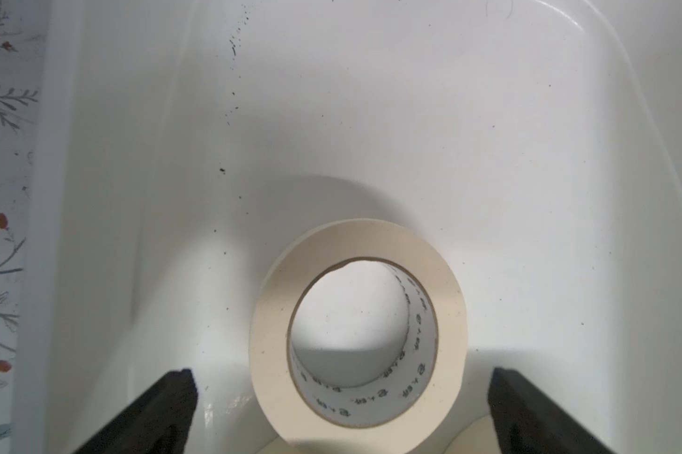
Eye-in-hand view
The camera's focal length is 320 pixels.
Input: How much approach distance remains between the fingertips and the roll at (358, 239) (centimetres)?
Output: 7.9
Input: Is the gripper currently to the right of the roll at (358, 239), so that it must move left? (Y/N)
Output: N
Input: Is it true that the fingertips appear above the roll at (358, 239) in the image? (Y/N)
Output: N
